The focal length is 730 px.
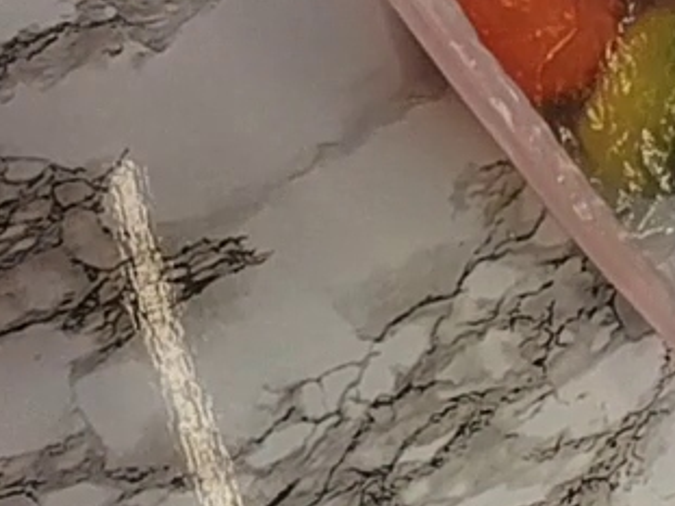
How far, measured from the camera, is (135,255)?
232mm

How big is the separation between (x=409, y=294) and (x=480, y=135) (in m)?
0.07

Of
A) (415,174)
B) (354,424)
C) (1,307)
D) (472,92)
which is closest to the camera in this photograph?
(472,92)

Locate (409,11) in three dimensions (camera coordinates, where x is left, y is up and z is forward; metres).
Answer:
(-0.018, 0.063, 0.185)

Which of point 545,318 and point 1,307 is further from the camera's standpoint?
point 545,318

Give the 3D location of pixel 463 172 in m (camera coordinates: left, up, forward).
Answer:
(-0.047, 0.030, 0.270)

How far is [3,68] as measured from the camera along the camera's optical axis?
232 mm

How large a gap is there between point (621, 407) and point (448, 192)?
107mm

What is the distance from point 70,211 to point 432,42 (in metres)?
0.13

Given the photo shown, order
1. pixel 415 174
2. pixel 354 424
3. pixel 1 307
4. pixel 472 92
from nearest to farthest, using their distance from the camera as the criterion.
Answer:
pixel 472 92 → pixel 1 307 → pixel 354 424 → pixel 415 174

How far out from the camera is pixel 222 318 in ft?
0.77

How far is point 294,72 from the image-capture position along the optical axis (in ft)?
0.85

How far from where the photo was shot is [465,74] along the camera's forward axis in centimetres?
19.4

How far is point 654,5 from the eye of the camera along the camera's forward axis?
0.766 feet

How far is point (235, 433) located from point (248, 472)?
13 mm

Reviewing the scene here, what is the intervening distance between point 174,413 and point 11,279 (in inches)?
2.60

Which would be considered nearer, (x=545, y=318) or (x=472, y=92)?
(x=472, y=92)

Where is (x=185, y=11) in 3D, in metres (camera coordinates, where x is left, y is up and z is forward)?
(0.058, 0.085, 0.254)

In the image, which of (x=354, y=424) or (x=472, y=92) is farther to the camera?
(x=354, y=424)

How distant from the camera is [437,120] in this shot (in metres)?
0.27

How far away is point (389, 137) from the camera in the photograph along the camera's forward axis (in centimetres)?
26.5

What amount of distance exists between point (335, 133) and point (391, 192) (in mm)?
29

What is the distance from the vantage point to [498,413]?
0.25 metres
